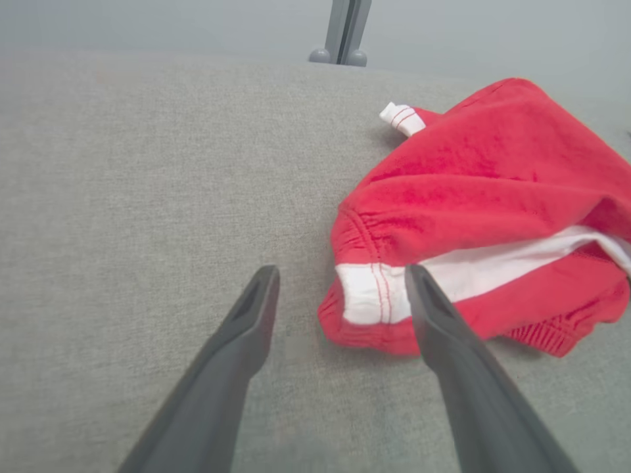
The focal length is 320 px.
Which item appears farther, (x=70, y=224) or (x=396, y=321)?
(x=70, y=224)

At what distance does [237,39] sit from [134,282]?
0.554 meters

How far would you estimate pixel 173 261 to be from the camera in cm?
16.4

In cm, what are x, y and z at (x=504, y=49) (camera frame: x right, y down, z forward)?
(40.8, -40.7, 66.0)

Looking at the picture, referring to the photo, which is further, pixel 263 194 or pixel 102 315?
pixel 263 194

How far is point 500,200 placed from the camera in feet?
0.467

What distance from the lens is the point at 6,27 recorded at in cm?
50.1

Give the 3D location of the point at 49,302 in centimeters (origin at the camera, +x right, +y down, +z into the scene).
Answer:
(-11.5, 2.9, 14.6)

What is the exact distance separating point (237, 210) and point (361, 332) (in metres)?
0.106

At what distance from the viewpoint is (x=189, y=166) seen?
0.203 metres

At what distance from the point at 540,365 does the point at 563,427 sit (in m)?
0.031

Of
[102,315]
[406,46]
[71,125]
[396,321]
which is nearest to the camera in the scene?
[396,321]

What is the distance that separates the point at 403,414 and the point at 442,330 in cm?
8.7

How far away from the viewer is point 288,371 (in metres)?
0.141

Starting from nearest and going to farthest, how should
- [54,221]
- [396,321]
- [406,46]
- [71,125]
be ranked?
[396,321] < [54,221] < [71,125] < [406,46]

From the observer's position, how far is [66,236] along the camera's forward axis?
165 mm

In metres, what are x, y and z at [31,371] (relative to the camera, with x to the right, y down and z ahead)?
(-0.111, 0.053, 0.130)

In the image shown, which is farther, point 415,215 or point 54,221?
point 54,221

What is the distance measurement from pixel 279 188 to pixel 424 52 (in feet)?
2.040

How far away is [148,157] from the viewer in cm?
20.3

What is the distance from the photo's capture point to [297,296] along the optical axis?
0.528 ft

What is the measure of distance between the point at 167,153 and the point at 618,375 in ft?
0.989

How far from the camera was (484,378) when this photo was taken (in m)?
0.060
